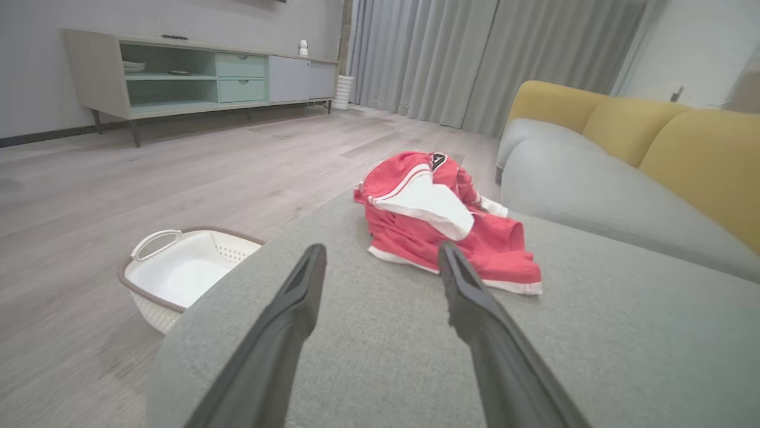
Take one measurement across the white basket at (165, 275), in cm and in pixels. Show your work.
True span: about 23.8 cm
Edges: (135, 303), (218, 227)
Span in pixels = sqrt((218 - 135)^2 + (303 - 227)^2) = 113 px
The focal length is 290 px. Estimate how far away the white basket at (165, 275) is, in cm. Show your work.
Distance = focal length * true span / span in pixels = 290 * 23.8 / 113 = 61.1 cm
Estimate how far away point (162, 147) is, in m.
1.513
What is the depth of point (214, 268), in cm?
69.4
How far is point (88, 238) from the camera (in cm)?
82.2
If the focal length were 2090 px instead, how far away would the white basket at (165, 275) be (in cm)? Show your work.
Distance = focal length * true span / span in pixels = 2090 * 23.8 / 113 = 440.2 cm
